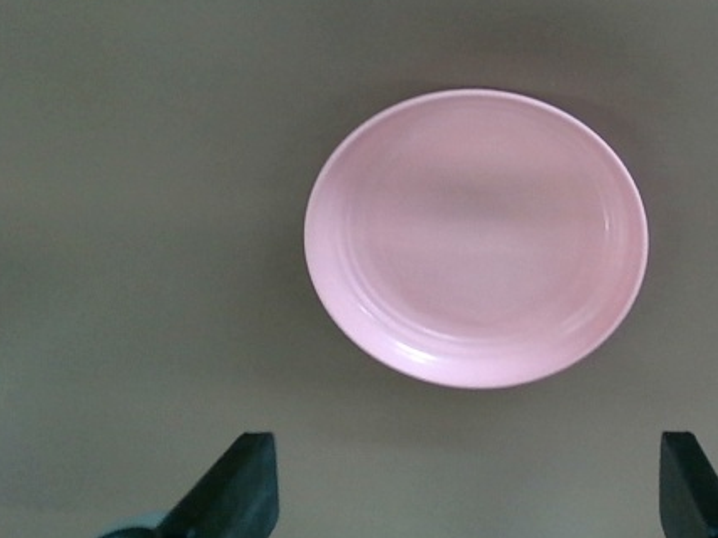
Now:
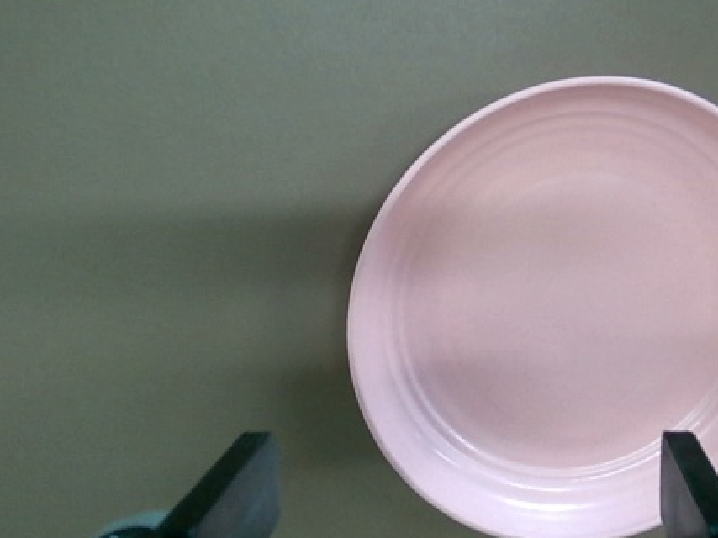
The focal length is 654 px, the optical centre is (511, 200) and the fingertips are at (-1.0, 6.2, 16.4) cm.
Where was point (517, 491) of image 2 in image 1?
[423, 346]
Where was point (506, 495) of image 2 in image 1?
[415, 347]
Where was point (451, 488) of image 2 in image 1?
[374, 337]
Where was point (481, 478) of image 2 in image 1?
[398, 333]
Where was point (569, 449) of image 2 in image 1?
[462, 324]
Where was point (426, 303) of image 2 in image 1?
[365, 216]
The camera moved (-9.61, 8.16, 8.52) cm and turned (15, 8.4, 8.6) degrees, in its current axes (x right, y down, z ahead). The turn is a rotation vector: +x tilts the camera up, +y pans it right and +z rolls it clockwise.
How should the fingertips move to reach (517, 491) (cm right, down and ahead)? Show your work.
In image 1: (423, 346)
Lens distortion: small
Without the rotation = (423, 346) rotated by (-15, -8.4, -8.6) degrees = (348, 571)
Disparity in x = 348 - 517 = -169 px
Pixels from centre = 348 - 511 = -163 px
Depth = (focal length * move right - pixels from centre * move ahead) / disparity = (654 * (-9.61) - (-163) * 8.52) / (-169) = (-6284.94 - (-1388.76)) / (-169) = -4896.18 / (-169) = 29.0 cm
Right of the camera = (x - centre x) * depth / focal length = (517 - 511) * 29.0 / 654 = 0.3 cm
Down from the camera = (y - centre y) * depth / focal length = (491 - 200) * 29.0 / 654 = 12.9 cm
From the fingertips = (right, down, depth) - fingertips = (0.3, 12.9, 29.0) - (-1.0, 6.2, 16.4) = (1.3, 6.7, 12.6) cm
If I closed now, would that point be between the fingertips? no
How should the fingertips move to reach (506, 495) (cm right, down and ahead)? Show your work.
In image 1: (415, 347)
Lens distortion: small
Without the rotation = (415, 347) rotated by (-15, -8.4, -8.6) degrees = (339, 574)
Disparity in x = 339 - 506 = -167 px
Pixels from centre = 339 - 511 = -172 px
Depth = (focal length * move right - pixels from centre * move ahead) / disparity = (654 * (-9.61) - (-172) * 8.52) / (-167) = (-6284.94 - (-1465.44)) / (-167) = -4819.5 / (-167) = 28.9 cm
Right of the camera = (x - centre x) * depth / focal length = (506 - 511) * 28.9 / 654 = -0.2 cm
Down from the camera = (y - centre y) * depth / focal length = (495 - 200) * 28.9 / 654 = 13.0 cm
From the fingertips = (right, down, depth) - fingertips = (-0.2, 13.0, 28.9) - (-1.0, 6.2, 16.4) = (0.8, 6.8, 12.5) cm
If I closed now, would that point be between the fingertips? no
